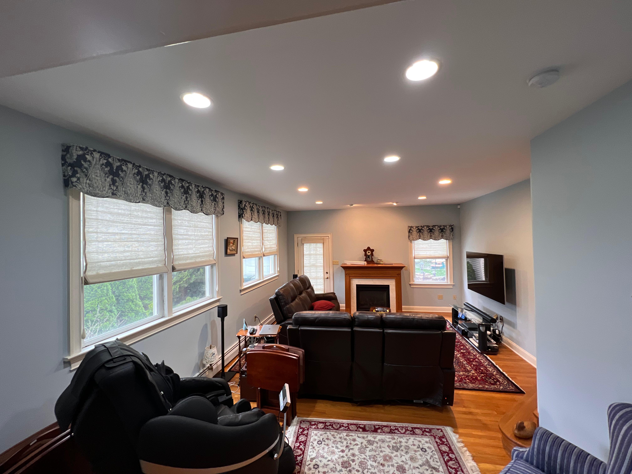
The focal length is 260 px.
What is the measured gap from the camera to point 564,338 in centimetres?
168

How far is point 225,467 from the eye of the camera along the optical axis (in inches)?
45.8

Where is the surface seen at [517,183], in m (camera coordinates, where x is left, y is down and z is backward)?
(-2.78, -0.73, -3.53)

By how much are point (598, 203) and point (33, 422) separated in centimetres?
341

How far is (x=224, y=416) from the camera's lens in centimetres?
151

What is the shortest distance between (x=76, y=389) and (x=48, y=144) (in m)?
1.44

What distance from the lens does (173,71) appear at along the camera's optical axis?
1.08 metres

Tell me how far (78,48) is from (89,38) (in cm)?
6

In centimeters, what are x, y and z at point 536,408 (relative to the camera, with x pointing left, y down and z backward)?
(-192, 149, -222)

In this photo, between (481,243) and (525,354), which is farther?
(481,243)

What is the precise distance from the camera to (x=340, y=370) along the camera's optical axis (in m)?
2.55

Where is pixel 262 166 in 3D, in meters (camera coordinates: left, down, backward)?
(0.53, -0.70, -2.53)

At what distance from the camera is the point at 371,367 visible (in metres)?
2.51

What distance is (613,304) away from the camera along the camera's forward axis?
1.36 m

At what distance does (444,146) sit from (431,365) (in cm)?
199

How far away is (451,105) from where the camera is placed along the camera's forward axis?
4.64ft

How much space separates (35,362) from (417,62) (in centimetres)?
251

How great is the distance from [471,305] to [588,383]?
3.72m

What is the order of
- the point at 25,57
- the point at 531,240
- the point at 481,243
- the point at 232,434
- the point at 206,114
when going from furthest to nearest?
the point at 481,243 → the point at 531,240 → the point at 206,114 → the point at 232,434 → the point at 25,57

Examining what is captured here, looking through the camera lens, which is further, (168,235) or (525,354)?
(525,354)

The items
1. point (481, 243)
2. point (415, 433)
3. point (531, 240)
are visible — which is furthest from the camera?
point (481, 243)

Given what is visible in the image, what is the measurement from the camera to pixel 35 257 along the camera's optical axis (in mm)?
1474

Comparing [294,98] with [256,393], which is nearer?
[294,98]
